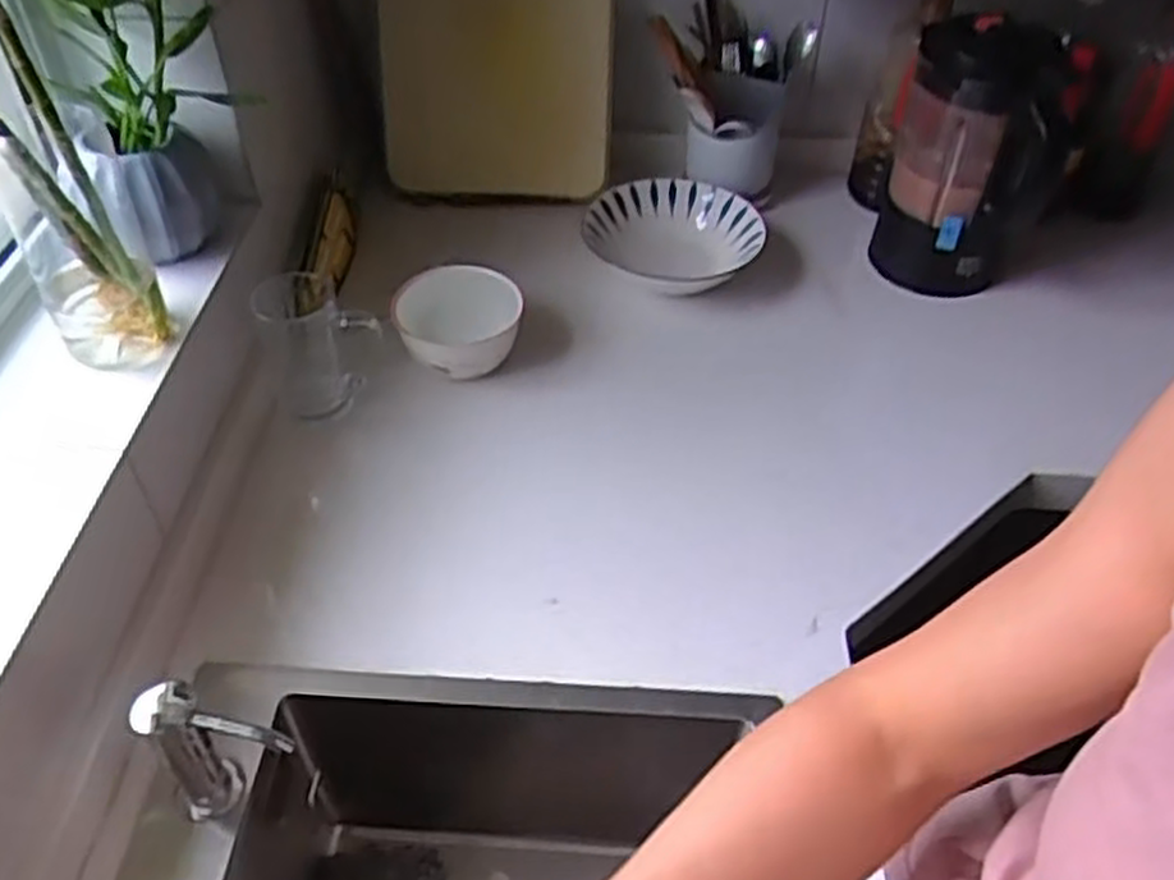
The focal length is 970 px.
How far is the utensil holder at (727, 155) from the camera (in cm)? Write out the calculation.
Opposite edges: (747, 75), (728, 190)
Actual size ≈ 13.6 cm
Apparent size = √((747 − 728)² + (190 − 75)²) = 117 px
Depth = focal length × actual size / apparent size = 970 × 13.6 / 117 = 112.8 cm
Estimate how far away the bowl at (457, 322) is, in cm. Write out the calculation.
Opposite edges: (390, 310), (524, 310)
Actual size ≈ 13.7 cm
Apparent size = 524 − 390 = 134 px
Depth = focal length × actual size / apparent size = 970 × 13.7 / 134 = 99.2 cm
